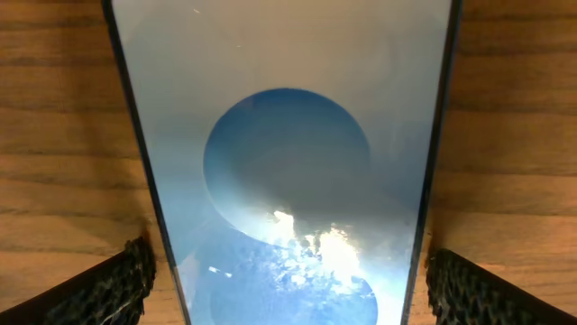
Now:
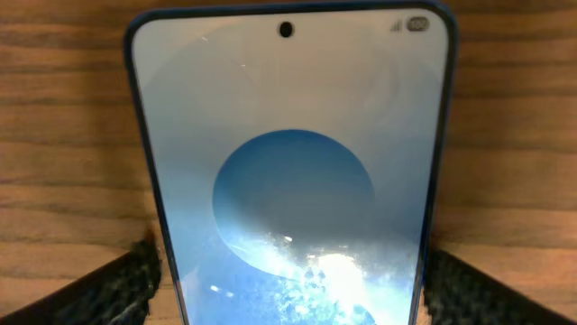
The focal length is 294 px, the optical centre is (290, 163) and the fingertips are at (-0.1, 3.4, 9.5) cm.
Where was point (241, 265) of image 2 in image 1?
[236, 237]
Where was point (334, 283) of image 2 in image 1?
[330, 252]
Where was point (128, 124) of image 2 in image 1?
[112, 86]
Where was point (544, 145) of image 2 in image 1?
[550, 107]
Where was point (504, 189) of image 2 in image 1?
[507, 153]
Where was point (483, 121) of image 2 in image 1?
[487, 81]
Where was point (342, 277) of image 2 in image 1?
[339, 246]
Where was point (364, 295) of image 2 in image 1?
[361, 265]
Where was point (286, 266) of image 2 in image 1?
[282, 235]
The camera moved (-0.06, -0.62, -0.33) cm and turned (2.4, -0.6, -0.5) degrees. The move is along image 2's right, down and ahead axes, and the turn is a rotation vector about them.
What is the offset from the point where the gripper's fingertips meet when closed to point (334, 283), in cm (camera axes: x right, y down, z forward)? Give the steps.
Same point in image 1: (330, 252)
Lens distortion: small
Without the rotation = (330, 252) rotated by (-2.4, 0.6, 0.5) degrees = (333, 266)
Parallax in y = 266 - 283 = -17 px
Pixels from centre = 266 - 163 = 103 px
Depth = (focal length · move down - pixels from centre · move ahead) / parallax = (294 · (-0.62) - 103 · (-0.33)) / (-17) = (-182.28 - (-33.99)) / (-17) = -148.29 / (-17) = 8.7 cm
Right of the camera = (x - centre x) · depth / focal length = (334 - 290) · 8.7 / 294 = 1.3 cm
Down from the camera = (y - centre y) · depth / focal length = (283 - 163) · 8.7 / 294 = 3.6 cm
Offset = (right, down, depth) - fingertips = (1.3, 3.6, 8.7) - (-0.1, 3.4, 9.5) = (1.4, 0.2, -0.8) cm
Between the fingers? yes
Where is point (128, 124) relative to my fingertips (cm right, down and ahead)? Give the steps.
Same point in image 1: (112, 86)
Lens distortion: small
Without the rotation = (112, 86) rotated by (-2.4, 0.6, 0.5) degrees = (119, 98)
Parallax in y = 98 - 124 = -26 px
Pixels from centre = 98 - 163 = -65 px
Depth = (focal length · move down - pixels from centre · move ahead) / parallax = (294 · (-0.62) - (-65) · (-0.33)) / (-26) = (-182.28 - 21.45) / (-26) = -203.73 / (-26) = 7.8 cm
Right of the camera = (x - centre x) · depth / focal length = (128 - 290) · 7.8 / 294 = -4.3 cm
Down from the camera = (y - centre y) · depth / focal length = (124 - 163) · 7.8 / 294 = -1.0 cm
Offset = (right, down, depth) - fingertips = (-4.3, -1.0, 7.8) - (-0.1, 3.4, 9.5) = (-4.2, -4.4, -1.7) cm
Between the fingers? no
